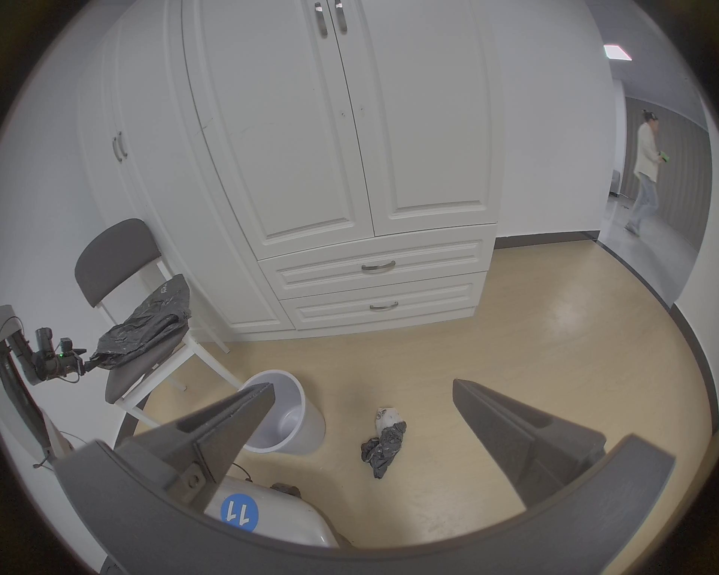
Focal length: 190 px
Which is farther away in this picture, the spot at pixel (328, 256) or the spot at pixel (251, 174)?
the spot at pixel (328, 256)

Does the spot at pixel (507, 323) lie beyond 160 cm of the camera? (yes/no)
no

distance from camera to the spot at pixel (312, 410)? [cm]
47.9 cm

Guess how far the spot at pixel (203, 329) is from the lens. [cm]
86.4 cm

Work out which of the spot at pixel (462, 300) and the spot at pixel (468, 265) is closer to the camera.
the spot at pixel (468, 265)

